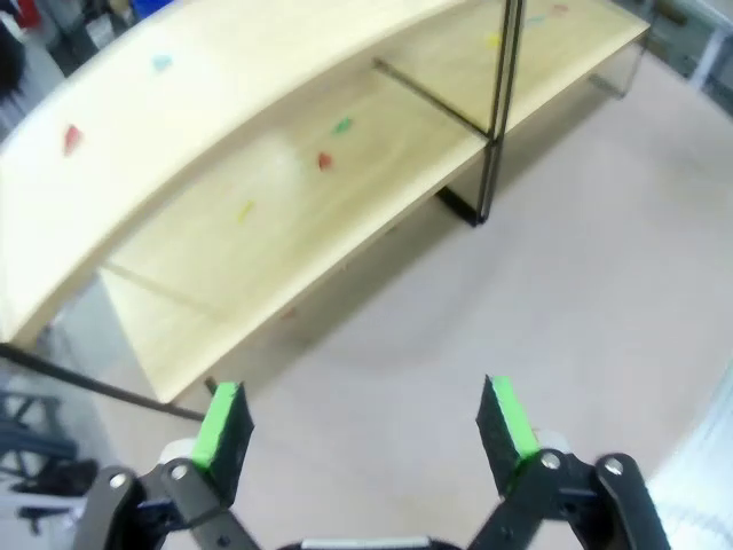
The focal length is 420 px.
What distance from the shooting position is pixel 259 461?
1.476 ft

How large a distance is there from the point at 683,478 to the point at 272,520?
521 millimetres

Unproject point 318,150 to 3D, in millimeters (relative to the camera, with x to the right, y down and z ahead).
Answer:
(-51, -133, 410)

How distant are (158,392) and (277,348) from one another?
0.616 feet

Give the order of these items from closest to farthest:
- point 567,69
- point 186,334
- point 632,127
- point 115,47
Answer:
1. point 115,47
2. point 186,334
3. point 567,69
4. point 632,127

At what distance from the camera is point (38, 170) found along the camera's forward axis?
20.7 centimetres

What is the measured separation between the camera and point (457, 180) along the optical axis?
563mm

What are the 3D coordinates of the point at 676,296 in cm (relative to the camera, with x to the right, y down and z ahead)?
(41.7, 2.1, 45.6)

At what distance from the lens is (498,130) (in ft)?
1.216

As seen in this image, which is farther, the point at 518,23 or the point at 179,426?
the point at 179,426

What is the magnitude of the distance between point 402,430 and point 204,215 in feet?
1.033

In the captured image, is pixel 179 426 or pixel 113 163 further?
pixel 179 426

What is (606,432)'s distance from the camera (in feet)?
1.342

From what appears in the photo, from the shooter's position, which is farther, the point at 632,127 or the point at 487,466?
the point at 632,127

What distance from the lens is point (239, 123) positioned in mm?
190

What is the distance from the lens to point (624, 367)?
0.434 meters

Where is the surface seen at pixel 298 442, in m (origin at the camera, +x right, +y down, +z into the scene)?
(-0.082, 0.188, 0.454)

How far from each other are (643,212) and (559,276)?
0.184 metres

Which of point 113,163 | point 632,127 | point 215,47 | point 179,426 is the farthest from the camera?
point 632,127

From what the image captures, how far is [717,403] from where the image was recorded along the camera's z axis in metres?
0.401

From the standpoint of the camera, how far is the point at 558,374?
445 mm

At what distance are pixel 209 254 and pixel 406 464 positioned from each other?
305 millimetres

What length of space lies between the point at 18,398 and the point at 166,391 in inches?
68.21
